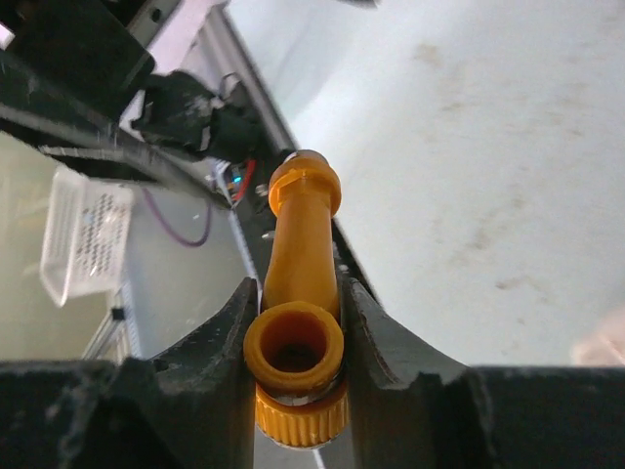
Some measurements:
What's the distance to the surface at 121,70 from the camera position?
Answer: 17.5 centimetres
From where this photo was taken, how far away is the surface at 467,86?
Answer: 33.8 centimetres
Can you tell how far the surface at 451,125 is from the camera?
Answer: 34.4 centimetres
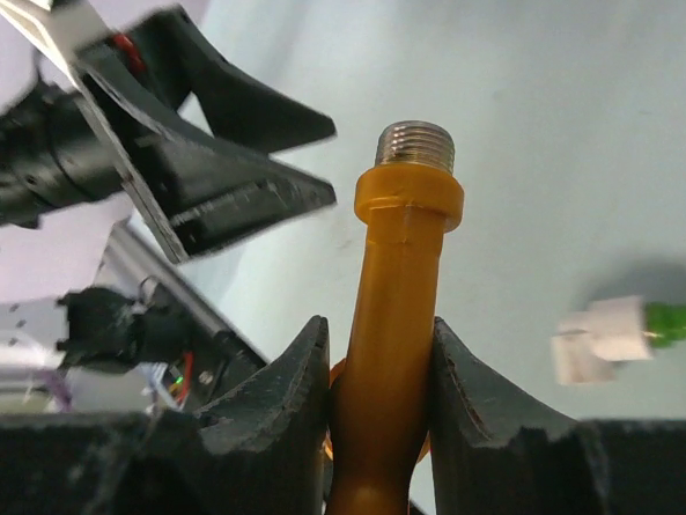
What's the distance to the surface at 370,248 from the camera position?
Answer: 11.8 centimetres
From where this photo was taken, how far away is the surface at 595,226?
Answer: 32.7 centimetres
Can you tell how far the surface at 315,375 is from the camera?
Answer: 10.0 centimetres
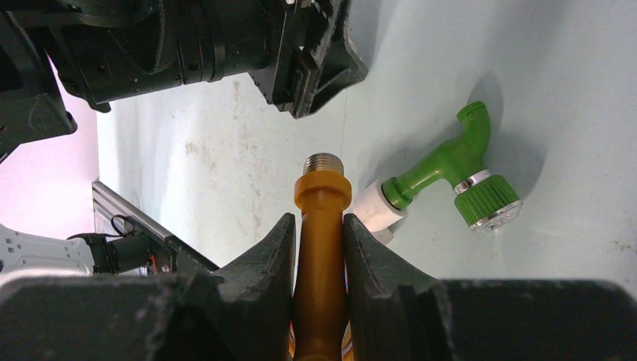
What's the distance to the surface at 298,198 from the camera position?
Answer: 14.6 centimetres
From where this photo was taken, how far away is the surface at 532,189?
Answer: 22.5 centimetres
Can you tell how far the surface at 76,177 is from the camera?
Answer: 76.4 centimetres
